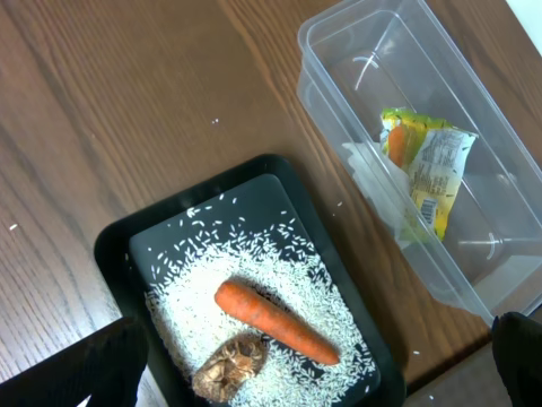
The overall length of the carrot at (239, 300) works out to 131 millimeters.
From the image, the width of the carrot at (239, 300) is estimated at 24 millimeters.
